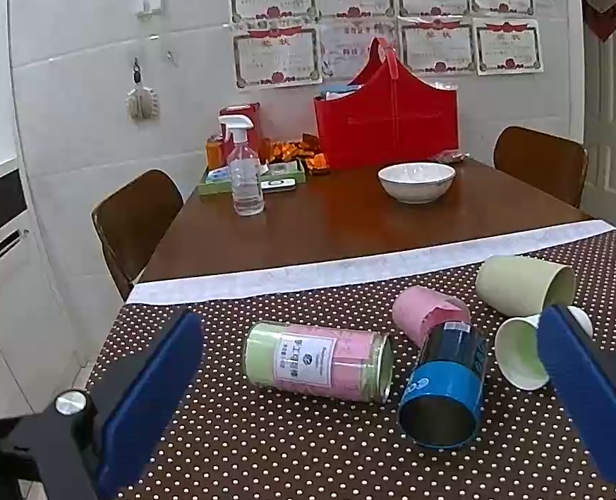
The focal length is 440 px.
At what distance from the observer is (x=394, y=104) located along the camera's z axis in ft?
3.857

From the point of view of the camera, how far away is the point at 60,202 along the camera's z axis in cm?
140.5

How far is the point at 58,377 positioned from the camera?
4.644 feet

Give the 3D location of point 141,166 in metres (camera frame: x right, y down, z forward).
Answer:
(-0.574, -0.268, 1.386)

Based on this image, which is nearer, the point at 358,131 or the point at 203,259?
the point at 203,259

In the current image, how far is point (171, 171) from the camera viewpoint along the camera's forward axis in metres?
1.405

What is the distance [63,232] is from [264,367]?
1.373 meters

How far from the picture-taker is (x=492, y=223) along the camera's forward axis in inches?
29.74

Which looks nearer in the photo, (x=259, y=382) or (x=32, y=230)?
(x=259, y=382)

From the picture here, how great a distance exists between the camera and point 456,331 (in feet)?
1.255

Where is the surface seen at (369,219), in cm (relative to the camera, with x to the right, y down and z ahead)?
(12.0, -5.9, 84.4)

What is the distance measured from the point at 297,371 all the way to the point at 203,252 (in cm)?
44.0

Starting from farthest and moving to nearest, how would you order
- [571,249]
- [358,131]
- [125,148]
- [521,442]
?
[125,148] → [358,131] → [571,249] → [521,442]

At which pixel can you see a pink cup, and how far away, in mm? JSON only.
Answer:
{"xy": [427, 312], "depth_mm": 435}

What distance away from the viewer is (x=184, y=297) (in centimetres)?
63.4

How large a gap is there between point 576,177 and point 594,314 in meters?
0.647

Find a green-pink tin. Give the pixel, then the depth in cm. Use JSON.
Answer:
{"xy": [319, 362], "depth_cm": 38.6}

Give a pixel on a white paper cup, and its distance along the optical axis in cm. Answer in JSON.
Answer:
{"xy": [520, 351], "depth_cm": 39.4}

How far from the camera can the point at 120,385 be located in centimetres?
8.7

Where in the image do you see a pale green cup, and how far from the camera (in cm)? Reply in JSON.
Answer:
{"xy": [527, 284], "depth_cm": 43.8}

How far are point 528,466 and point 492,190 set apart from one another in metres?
0.746
